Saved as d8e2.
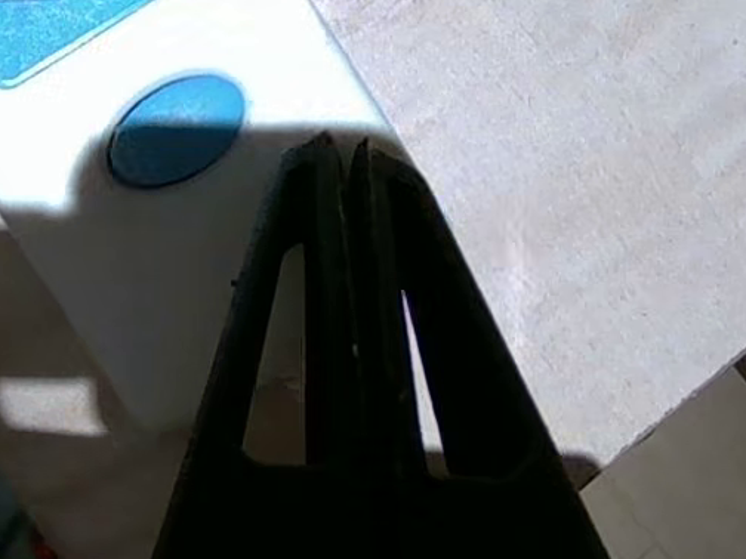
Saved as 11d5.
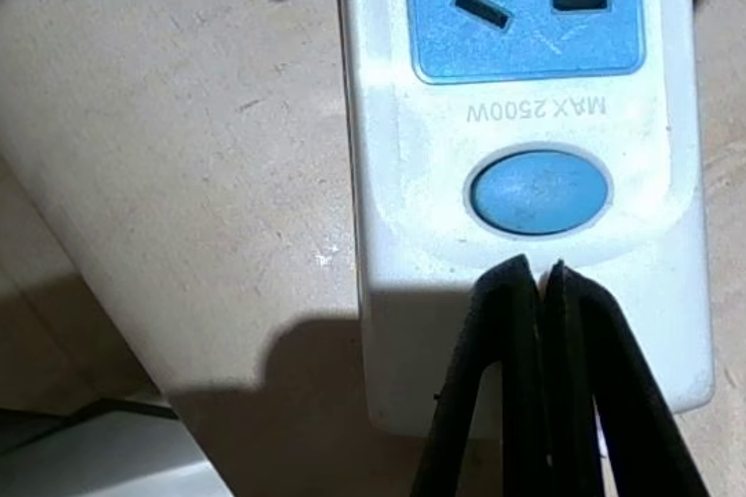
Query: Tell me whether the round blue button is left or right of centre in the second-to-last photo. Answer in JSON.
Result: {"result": "left"}
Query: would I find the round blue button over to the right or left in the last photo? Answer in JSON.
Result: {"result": "right"}
